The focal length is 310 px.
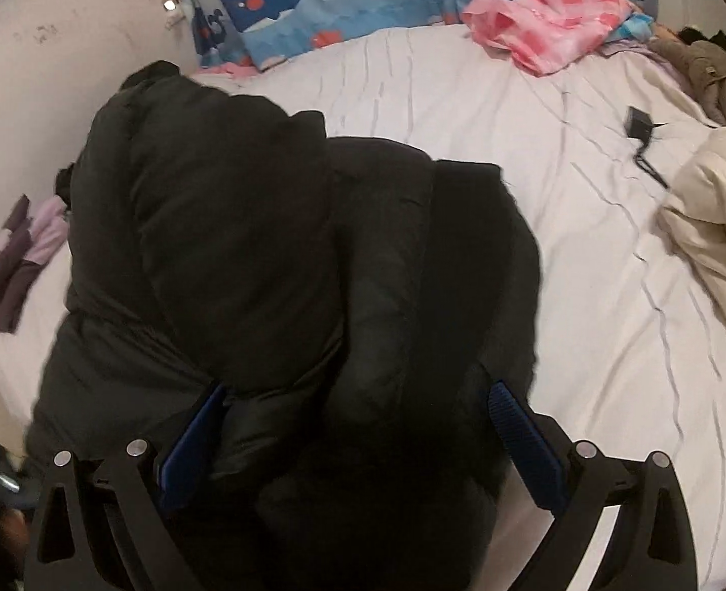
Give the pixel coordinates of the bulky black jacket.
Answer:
(271, 248)

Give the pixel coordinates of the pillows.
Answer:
(322,10)

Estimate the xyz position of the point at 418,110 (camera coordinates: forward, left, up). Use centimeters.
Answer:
(43.1, -8.9, 29.6)

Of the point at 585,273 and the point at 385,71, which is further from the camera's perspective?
the point at 385,71

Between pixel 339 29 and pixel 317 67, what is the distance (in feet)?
0.740

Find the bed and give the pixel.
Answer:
(589, 268)

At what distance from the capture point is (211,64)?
0.860 meters

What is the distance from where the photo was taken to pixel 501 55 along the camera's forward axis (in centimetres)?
46.7

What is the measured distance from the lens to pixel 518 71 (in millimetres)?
429

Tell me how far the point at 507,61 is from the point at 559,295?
0.567 metres

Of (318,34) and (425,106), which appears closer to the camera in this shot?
(425,106)

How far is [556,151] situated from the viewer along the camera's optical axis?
276 millimetres

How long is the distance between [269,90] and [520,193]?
76.5cm

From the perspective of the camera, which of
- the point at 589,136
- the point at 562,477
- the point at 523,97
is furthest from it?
the point at 523,97

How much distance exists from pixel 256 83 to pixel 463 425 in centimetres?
103.8

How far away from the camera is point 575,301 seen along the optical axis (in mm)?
185

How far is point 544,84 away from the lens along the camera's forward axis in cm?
39.8

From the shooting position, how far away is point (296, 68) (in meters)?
0.732

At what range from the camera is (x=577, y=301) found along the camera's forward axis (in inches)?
7.26

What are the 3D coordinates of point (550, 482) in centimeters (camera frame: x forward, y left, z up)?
(6.2, -5.1, -5.1)
